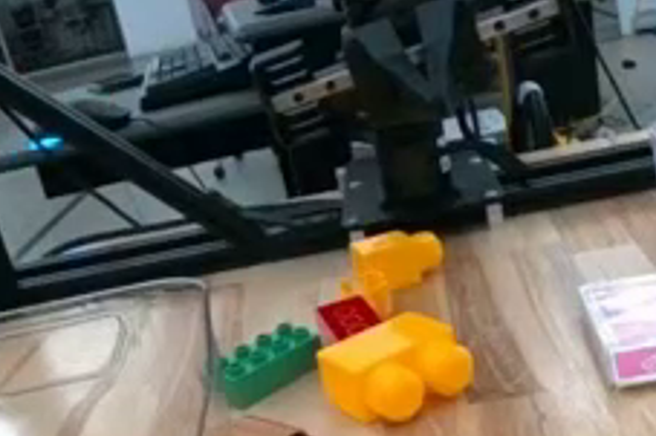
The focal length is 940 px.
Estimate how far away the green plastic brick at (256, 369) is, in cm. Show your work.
Real size ~ 6.6 cm
Edges: (223, 388), (316, 335)
Size in the image = sqrt((316 - 223)**2 + (388 - 335)**2) = 107 px
Distance from the camera = focal length * real size / size in the image = 940 * 6.6 / 107 = 58.0 cm
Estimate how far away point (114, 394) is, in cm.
58.7
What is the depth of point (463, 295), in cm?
61.1
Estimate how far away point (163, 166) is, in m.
0.76
